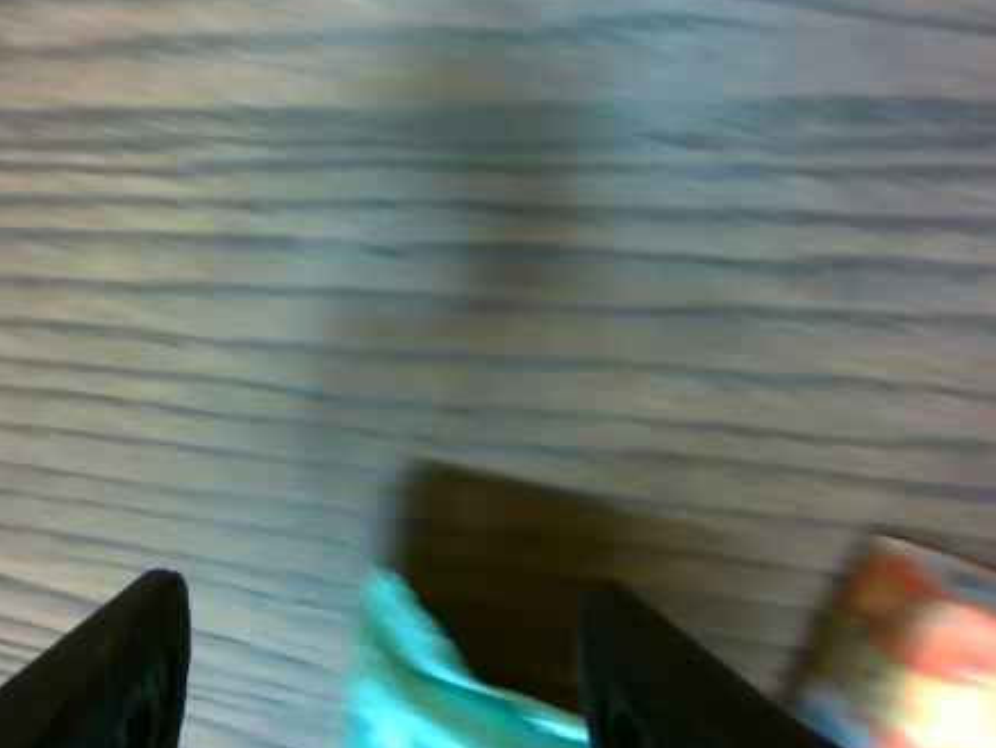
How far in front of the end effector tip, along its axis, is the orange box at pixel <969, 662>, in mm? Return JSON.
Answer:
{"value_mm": 12}
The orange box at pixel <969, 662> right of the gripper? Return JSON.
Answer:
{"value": true}
